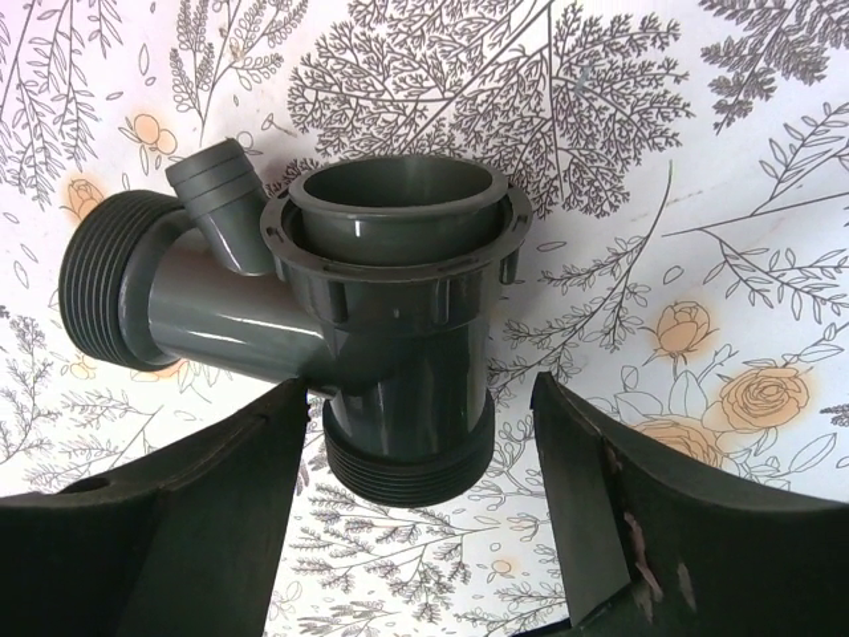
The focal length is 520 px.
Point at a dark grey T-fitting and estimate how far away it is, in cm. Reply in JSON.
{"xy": [354, 284], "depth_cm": 11.4}
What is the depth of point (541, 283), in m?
0.17
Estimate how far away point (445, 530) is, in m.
0.24
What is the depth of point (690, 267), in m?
0.16
